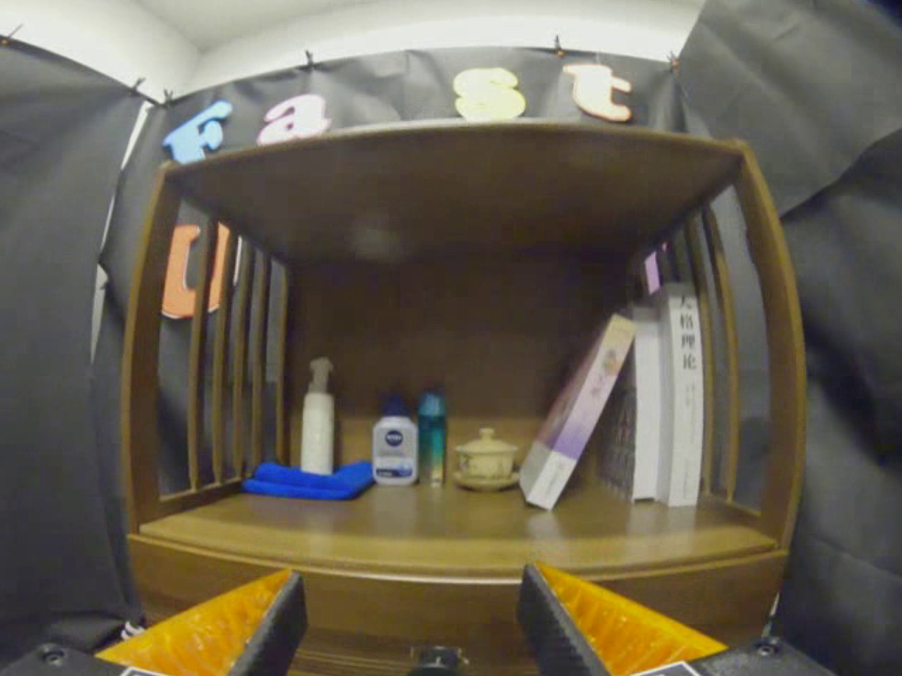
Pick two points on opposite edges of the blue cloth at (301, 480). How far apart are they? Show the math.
Actual span ≈ 15.9 cm
Opposite edges: (244, 481), (372, 480)
Span in the image = sqrt((372 - 244)^2 + (481 - 480)^2) = 128 px
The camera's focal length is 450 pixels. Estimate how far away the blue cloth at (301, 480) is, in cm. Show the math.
Depth = focal length * actual span / span in the image = 450 * 15.9 / 128 = 55.9 cm
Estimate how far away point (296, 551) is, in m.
0.322
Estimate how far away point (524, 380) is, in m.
0.619
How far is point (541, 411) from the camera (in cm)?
61.3
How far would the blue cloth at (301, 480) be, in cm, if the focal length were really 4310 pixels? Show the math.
Depth = focal length * actual span / span in the image = 4310 * 15.9 / 128 = 535.4 cm
